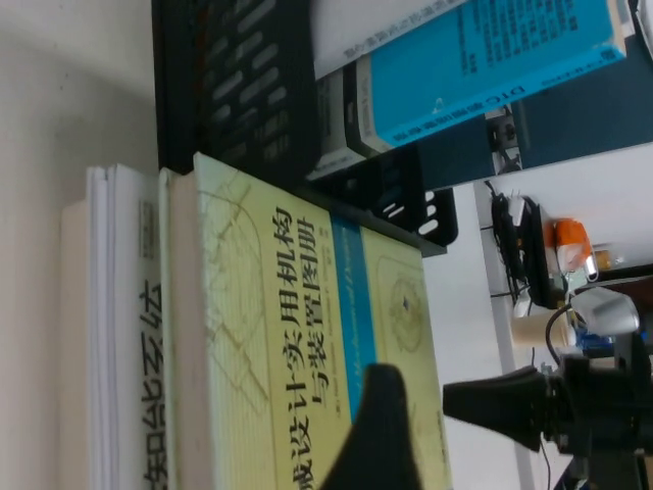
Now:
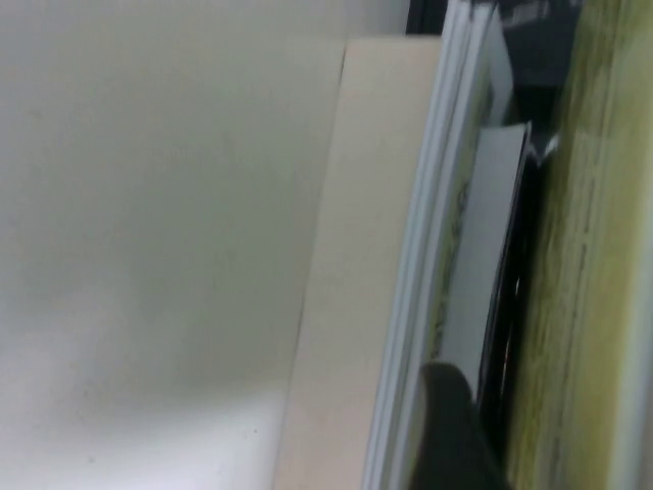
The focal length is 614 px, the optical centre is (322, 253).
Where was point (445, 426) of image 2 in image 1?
on the gripper
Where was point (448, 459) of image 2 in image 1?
on the gripper
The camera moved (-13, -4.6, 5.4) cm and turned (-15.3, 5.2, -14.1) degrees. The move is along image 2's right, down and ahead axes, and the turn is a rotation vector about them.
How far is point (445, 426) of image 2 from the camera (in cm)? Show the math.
In image 1: it moves with the camera, so can't triangulate
Depth ≈ 8.6 cm
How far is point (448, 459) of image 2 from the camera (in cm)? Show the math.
In image 1: it moves with the camera, so can't triangulate
Depth ≈ 7.7 cm
